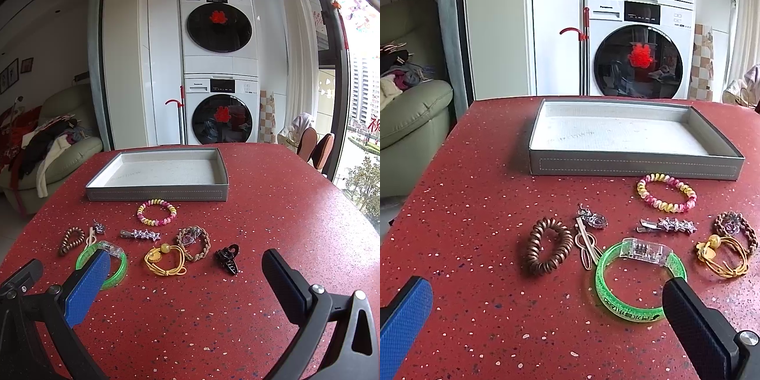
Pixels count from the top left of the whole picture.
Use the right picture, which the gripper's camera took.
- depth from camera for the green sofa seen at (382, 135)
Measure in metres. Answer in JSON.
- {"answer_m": 0.843}
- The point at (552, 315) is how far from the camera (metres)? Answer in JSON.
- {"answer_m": 0.189}
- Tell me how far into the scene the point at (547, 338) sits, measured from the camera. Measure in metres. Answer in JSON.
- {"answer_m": 0.173}
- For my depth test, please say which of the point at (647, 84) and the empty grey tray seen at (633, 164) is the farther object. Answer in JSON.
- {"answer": "point at (647, 84)"}
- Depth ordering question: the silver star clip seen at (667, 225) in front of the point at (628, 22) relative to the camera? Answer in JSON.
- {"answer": true}
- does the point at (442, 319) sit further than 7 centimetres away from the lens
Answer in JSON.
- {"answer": true}
